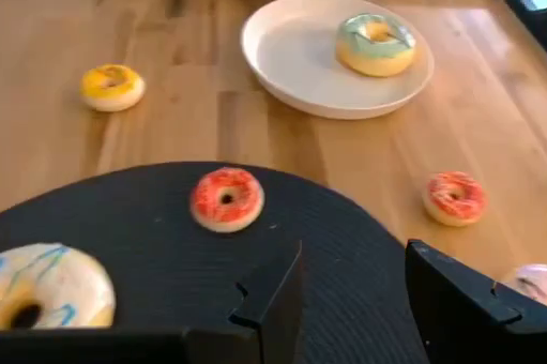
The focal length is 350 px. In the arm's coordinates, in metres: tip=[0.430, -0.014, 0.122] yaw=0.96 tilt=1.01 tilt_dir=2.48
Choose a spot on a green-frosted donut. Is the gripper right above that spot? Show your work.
Green-frosted donut: pixel (375, 43)
Spot straight below the gripper: (326, 347)
Offset right in the picture ≈ 0.043 m
Offset up in the picture ≈ 0.271 m
Picture right, in the arm's axes = (cos(yaw), sin(yaw)) = (cos(0.96), sin(0.96)) = (0.574, 0.819)
Picture up, in the arm's axes = (-sin(yaw), cos(yaw)) = (-0.819, 0.574)
Move = offset right × picture right + offset up × picture up = 0.043 × (0.574, 0.819) + 0.271 × (-0.819, 0.574) = (-0.197, 0.191) m
Target = tip + move = (0.430, -0.014) + (-0.197, 0.191) = (0.233, 0.177) m
Length of the move = √((-0.197)² + 0.191²) = 0.274 m
Lined up (within 0.02 m)? 0.274 ≥ 0.02, so no
